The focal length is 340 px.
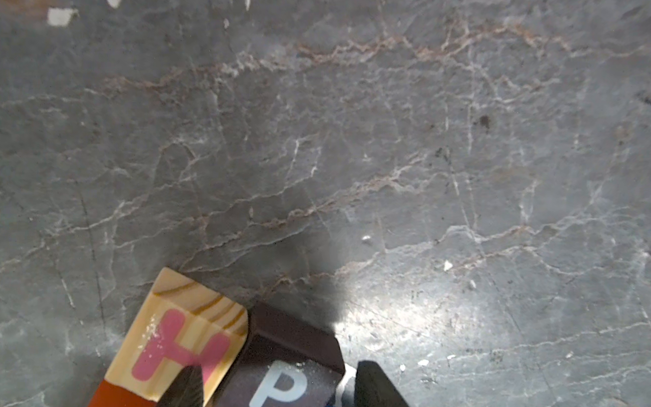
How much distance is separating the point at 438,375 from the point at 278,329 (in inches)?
2.47

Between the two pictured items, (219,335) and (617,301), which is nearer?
(219,335)

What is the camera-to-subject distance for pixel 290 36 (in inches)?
3.37

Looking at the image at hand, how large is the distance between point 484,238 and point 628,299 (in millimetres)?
58

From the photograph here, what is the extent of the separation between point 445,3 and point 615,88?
55mm

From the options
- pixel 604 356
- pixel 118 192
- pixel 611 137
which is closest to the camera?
pixel 118 192

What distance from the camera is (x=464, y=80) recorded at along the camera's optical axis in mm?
97

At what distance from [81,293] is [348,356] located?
88mm

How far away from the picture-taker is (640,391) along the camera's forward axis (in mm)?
142

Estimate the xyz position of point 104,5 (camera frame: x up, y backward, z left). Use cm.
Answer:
(4.6, -7.5, 5.5)

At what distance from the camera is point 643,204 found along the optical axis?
11.9 centimetres

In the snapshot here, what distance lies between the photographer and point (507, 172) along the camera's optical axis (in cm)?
10.7

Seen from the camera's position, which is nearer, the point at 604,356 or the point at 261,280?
the point at 261,280

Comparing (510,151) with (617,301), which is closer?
(510,151)

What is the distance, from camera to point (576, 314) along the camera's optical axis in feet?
0.42

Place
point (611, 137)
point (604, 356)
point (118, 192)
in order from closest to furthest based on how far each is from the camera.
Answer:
1. point (118, 192)
2. point (611, 137)
3. point (604, 356)

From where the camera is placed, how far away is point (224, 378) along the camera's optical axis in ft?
0.32

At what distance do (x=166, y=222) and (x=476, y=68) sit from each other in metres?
0.10

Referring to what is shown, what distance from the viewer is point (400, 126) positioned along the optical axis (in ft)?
0.32

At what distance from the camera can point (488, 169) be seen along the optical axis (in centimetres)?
10.6

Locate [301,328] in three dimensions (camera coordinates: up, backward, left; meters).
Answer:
(-0.036, -0.105, 0.008)

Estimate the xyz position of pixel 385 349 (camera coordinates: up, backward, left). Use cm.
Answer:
(-4.6, -11.8, -1.9)
